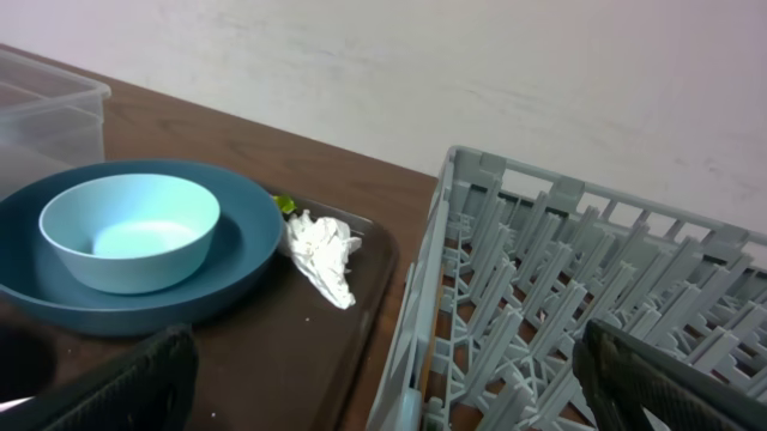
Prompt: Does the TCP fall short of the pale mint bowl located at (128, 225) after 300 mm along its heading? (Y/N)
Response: N

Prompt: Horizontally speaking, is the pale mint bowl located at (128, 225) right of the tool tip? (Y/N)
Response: N

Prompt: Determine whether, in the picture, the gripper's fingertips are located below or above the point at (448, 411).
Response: above

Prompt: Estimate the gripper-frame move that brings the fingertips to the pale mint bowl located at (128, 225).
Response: 224 mm to the left / 81 mm down / 233 mm forward

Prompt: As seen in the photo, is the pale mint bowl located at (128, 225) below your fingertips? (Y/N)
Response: N

